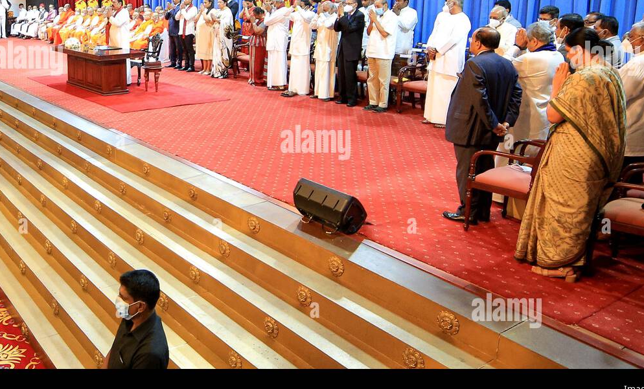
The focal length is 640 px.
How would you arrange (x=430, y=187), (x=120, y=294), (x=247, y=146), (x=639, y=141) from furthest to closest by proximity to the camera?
(x=247, y=146) → (x=430, y=187) → (x=639, y=141) → (x=120, y=294)

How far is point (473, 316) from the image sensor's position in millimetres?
3019

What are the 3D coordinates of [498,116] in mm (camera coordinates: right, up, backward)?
(1148, 511, -4173)

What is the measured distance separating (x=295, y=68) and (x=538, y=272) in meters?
6.36

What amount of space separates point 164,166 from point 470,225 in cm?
262

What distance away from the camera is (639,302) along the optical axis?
318 cm

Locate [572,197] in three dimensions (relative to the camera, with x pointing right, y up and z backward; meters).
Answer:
(1.28, -0.01, -3.29)

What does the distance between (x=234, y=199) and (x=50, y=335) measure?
5.05 ft

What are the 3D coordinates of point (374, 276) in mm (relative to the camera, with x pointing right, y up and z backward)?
(279, -437, -3462)

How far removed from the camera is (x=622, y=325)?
9.70 feet

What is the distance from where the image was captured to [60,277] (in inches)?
194

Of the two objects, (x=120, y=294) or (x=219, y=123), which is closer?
(x=120, y=294)

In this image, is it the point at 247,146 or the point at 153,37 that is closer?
the point at 247,146

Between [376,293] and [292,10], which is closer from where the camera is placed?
[376,293]

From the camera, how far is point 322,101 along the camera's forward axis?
8790 millimetres

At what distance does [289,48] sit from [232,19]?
1.74m

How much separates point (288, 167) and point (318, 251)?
5.78 ft

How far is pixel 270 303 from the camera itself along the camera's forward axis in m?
3.74

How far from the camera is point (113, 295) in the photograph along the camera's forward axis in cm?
433

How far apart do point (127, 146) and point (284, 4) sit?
4.87m

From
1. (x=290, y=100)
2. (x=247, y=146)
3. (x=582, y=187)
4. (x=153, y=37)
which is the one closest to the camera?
(x=582, y=187)

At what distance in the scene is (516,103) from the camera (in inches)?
165

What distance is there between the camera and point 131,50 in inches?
374
